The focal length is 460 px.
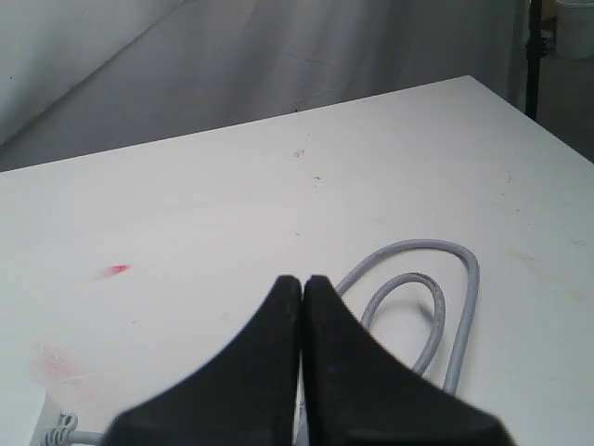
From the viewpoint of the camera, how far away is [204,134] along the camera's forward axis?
67.7 cm

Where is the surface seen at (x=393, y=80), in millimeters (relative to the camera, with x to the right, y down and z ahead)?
(212, -265, 1005)

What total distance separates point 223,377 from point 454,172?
46.3 cm

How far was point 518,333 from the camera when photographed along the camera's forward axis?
318 millimetres

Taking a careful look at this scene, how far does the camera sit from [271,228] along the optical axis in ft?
1.508

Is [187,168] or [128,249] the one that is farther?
[187,168]

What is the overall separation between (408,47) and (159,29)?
511mm

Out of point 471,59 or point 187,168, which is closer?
point 187,168

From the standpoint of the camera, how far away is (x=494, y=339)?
0.316 m

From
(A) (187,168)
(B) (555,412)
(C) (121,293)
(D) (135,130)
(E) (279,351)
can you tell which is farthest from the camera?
(D) (135,130)

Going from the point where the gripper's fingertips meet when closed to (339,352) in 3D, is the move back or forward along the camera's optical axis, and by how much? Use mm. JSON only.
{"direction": "back", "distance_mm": 42}

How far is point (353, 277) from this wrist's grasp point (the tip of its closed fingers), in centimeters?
26.5

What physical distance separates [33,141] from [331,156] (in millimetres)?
705

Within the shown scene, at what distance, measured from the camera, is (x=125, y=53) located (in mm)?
909

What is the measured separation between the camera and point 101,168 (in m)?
0.634

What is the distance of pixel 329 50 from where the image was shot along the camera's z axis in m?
0.956

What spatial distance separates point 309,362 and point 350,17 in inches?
36.60

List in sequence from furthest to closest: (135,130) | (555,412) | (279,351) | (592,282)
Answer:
(135,130) > (592,282) > (555,412) > (279,351)

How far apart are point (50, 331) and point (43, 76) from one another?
676 millimetres

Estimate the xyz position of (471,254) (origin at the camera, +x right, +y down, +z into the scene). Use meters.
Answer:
(0.145, 0.043, 0.379)

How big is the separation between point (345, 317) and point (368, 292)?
0.284 m

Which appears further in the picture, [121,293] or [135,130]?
[135,130]

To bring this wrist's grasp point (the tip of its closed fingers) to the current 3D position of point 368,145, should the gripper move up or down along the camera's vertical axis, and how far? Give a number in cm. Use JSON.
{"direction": "up", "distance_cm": 10.4}

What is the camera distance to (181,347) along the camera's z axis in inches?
13.87

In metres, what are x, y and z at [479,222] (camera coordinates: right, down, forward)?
(0.166, 0.019, 0.417)

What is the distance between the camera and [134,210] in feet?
1.738

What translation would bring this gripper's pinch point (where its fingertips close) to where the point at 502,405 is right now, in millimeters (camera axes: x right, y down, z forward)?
(123, 89, 158)
